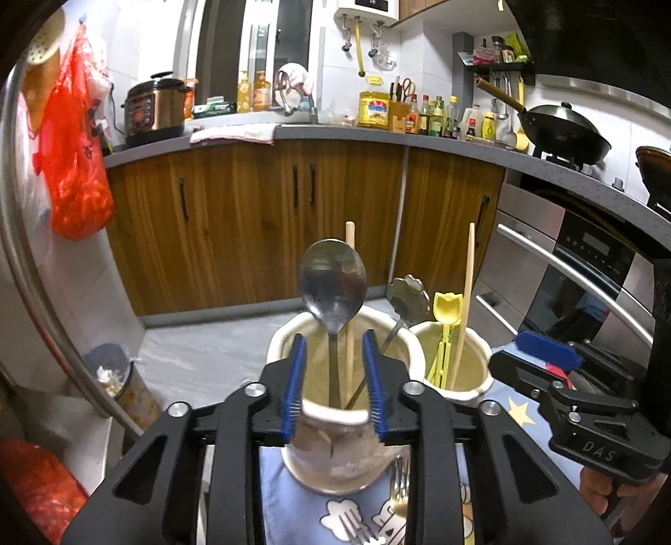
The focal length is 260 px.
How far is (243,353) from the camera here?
94.4cm

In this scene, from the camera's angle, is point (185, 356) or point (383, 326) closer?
point (383, 326)

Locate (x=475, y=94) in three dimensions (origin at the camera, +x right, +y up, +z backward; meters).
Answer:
(0.772, 1.018, -1.011)

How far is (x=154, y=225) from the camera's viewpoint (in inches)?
29.82

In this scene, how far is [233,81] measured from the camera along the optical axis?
1.068 meters

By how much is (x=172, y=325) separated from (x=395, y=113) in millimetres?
1535

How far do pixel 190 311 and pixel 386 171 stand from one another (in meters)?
1.012

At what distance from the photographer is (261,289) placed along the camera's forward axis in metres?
1.046

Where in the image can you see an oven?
(587, 273)

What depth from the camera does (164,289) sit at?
0.896 meters

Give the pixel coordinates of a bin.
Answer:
[118,377]

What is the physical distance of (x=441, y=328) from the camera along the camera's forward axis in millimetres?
204

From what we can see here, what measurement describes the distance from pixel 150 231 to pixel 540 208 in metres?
1.194

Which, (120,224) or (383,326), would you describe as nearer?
(383,326)

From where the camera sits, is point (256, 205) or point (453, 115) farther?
point (453, 115)

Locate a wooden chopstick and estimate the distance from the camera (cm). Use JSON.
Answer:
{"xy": [350, 349], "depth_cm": 15.8}

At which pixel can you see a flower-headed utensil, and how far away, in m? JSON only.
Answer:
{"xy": [407, 294], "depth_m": 0.138}

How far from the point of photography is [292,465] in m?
0.177

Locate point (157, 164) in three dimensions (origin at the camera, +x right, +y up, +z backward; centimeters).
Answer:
(-60.6, 37.9, -65.8)

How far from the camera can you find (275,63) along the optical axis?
1.100 m

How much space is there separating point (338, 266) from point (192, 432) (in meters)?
0.100
